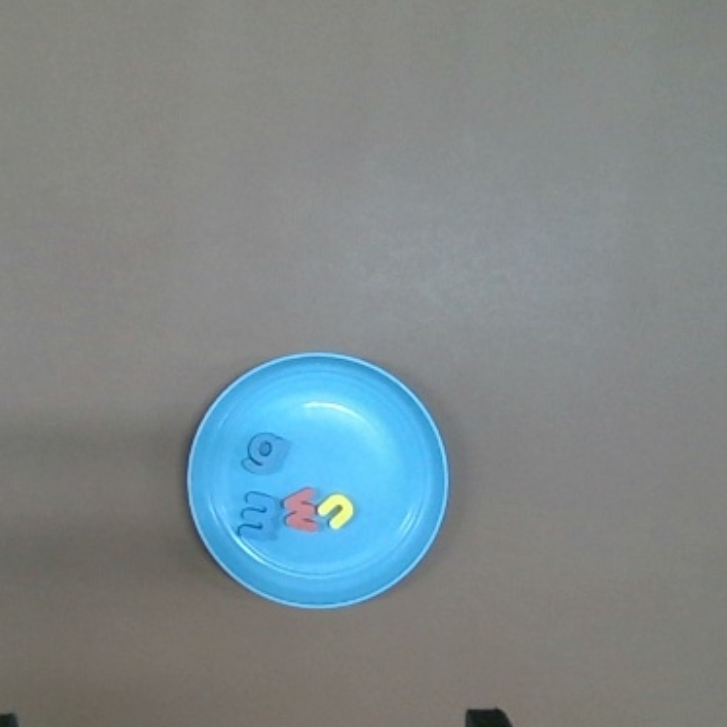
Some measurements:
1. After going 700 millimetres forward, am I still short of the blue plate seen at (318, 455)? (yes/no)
no
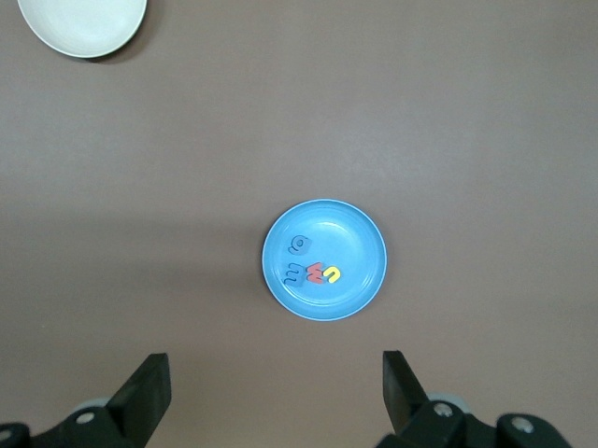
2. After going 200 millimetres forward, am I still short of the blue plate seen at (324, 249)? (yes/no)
yes
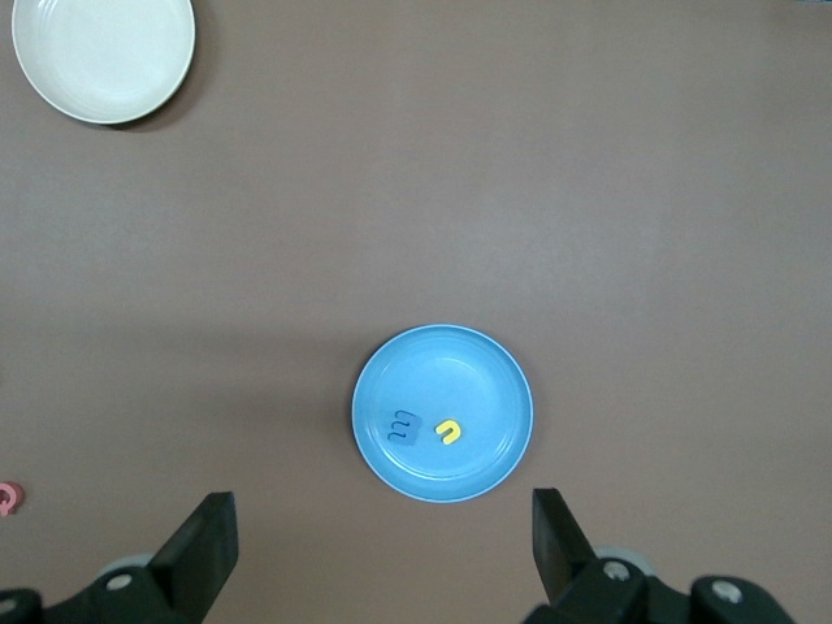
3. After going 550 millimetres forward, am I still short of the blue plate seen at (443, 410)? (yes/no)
no
